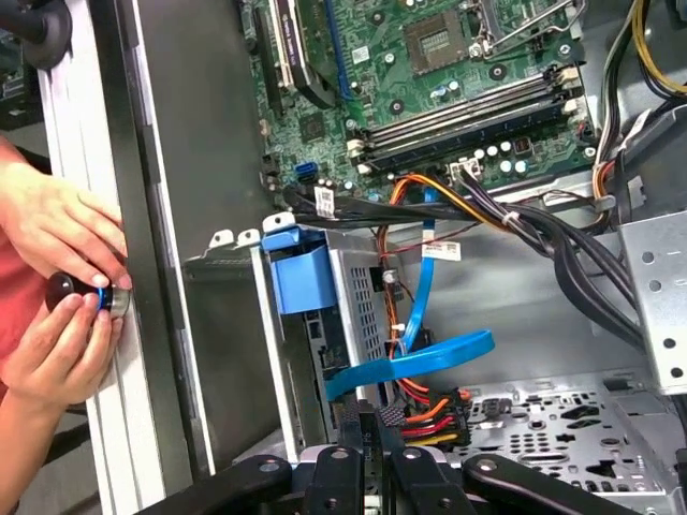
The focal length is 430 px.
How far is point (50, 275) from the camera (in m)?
0.453
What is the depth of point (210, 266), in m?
0.254
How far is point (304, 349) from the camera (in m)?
0.207
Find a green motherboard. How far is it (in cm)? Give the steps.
Position in the image: (399, 64)
Endpoints: (257, 104), (580, 83)
Apparent span = √((580 − 257)² + (104 − 83)²) = 324 px
True span ≈ 25.1 cm
Distance = focal length × true span ÷ apparent span = 430 × 25.1 ÷ 324 = 33.3 cm
